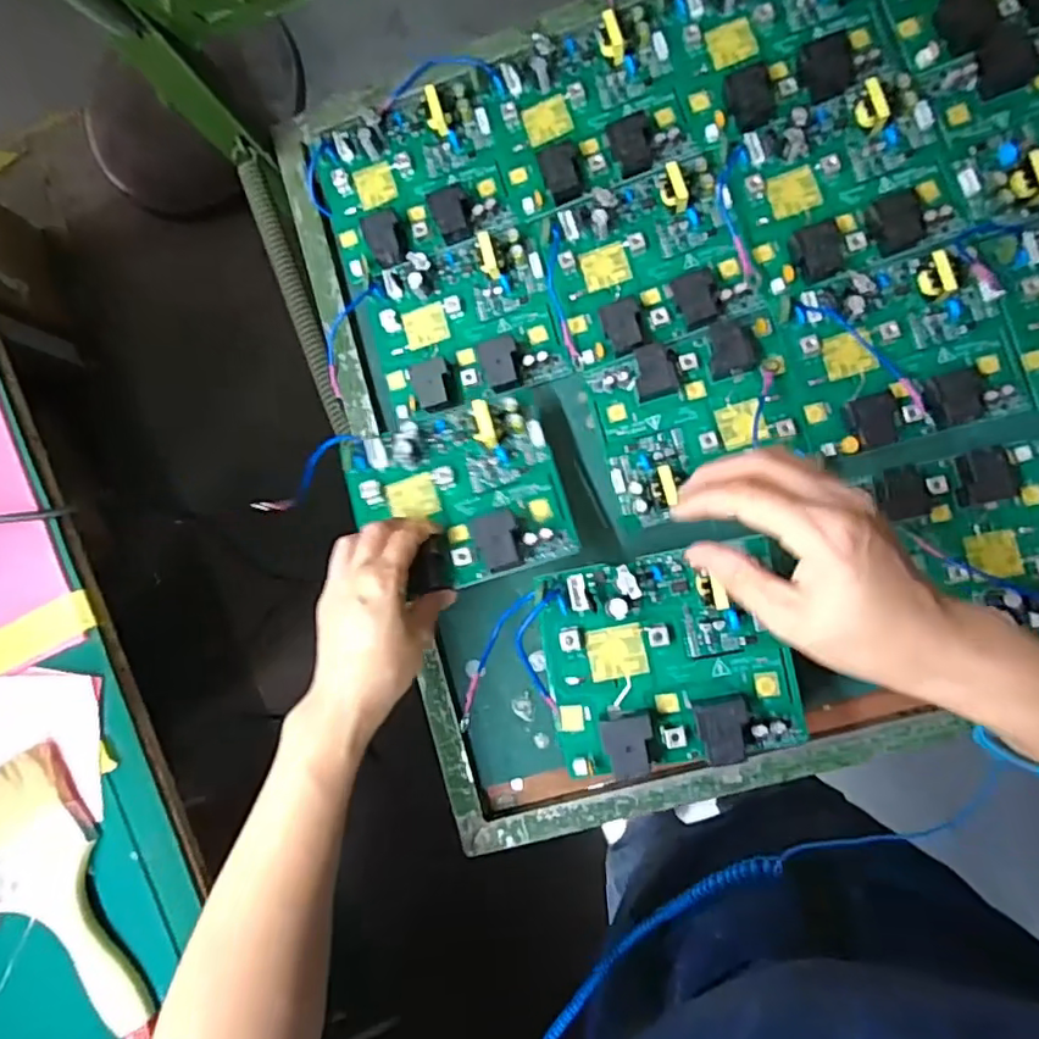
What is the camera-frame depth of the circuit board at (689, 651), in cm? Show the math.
Edges: (549, 697), (789, 649)
True size parallel to the image plane: about 13.3 cm
Size in the image = sqrt((789 - 549)^2 + (697 - 649)^2) = 245 px
Focal length: about 690 px
Distance = focal length * true size / size in the image = 690 * 13.3 / 245 = 37.5 cm
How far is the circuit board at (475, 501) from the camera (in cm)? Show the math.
Edges: (357, 526), (555, 465)
True size parallel to the image plane: about 13.0 cm
Size in the image = sqrt((555 - 357)^2 + (526 - 465)^2) = 207 px
Distance = focal length * true size / size in the image = 690 * 13.0 / 207 = 43.3 cm
